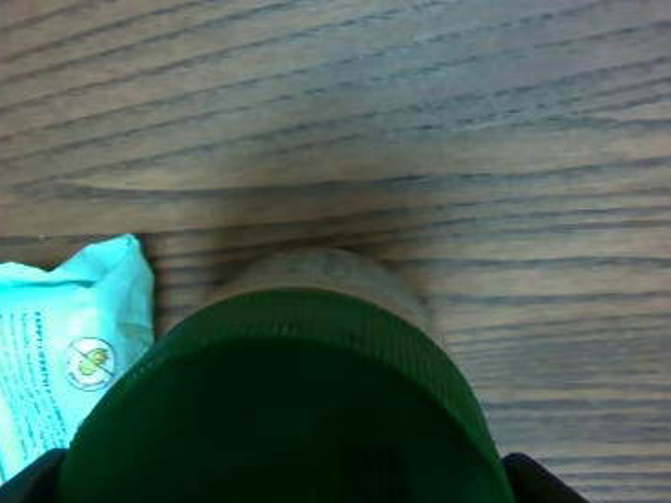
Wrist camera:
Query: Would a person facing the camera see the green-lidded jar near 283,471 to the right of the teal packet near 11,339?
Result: No
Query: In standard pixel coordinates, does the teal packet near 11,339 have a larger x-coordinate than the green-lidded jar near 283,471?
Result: No
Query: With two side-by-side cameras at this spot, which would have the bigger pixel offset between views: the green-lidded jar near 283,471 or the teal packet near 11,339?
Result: The green-lidded jar
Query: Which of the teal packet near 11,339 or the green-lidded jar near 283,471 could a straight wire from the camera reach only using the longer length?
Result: The teal packet
